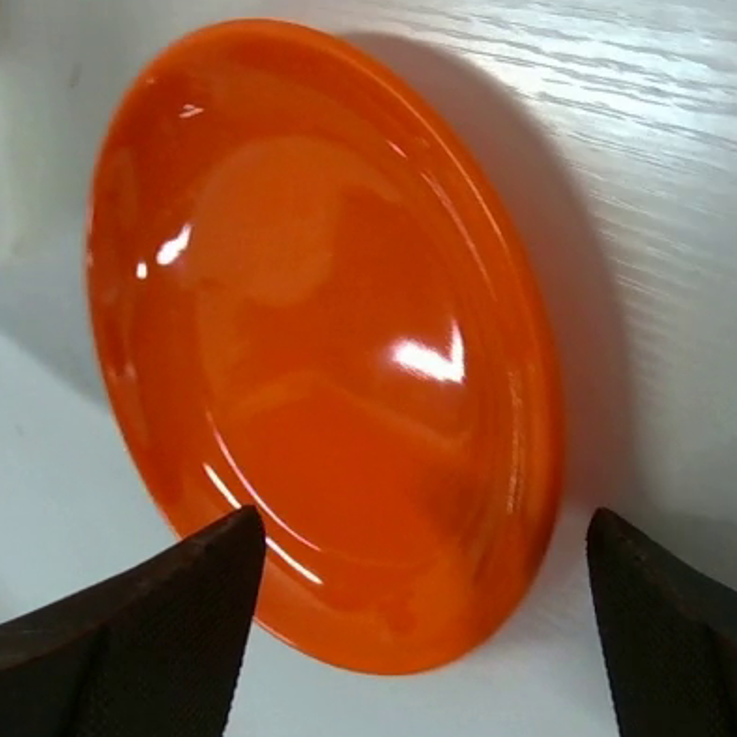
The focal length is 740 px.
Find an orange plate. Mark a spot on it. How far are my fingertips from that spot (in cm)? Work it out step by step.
Where the fingertips would meet: at (425, 525), depth ≈ 14.9 cm
Orange plate: at (322, 333), depth ≈ 16.8 cm
Ahead = object depth - fingertip depth = 16.8 - 14.9 = 1.9 cm
Right of the fingertips ≈ -2.4 cm
Down from the fingertips ≈ -4.1 cm
Distance = √(ahead² + right² + down²) = √(1.9² + (-2.4)² + (-4.1)²) = 5.1 cm
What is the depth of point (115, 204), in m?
0.187
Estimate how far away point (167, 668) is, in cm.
9.9
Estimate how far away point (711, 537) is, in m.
0.132
